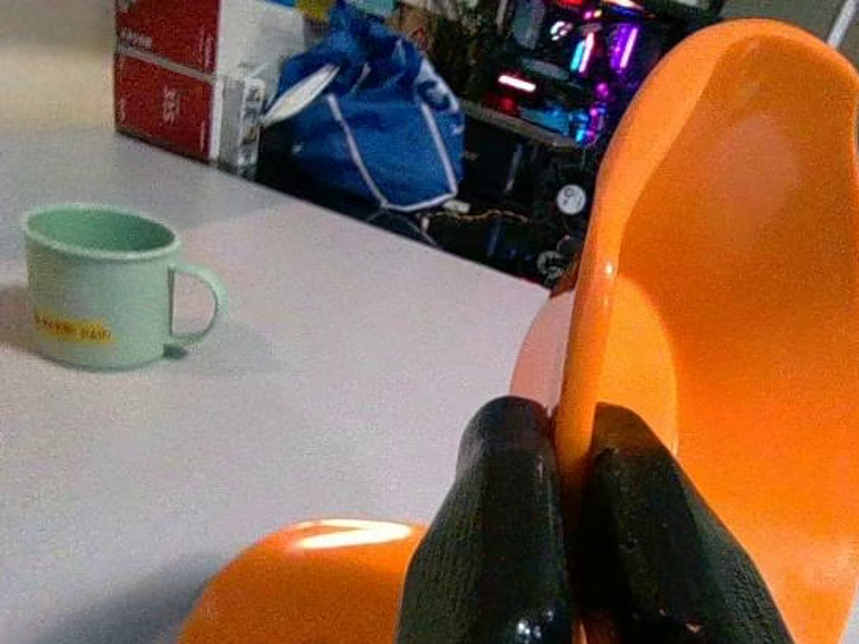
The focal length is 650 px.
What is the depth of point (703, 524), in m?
0.067
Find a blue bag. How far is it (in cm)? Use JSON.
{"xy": [377, 135], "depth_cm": 85.8}
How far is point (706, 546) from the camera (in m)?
0.064
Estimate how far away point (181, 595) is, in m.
0.256
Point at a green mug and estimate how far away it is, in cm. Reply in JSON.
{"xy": [103, 265], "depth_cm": 34.5}
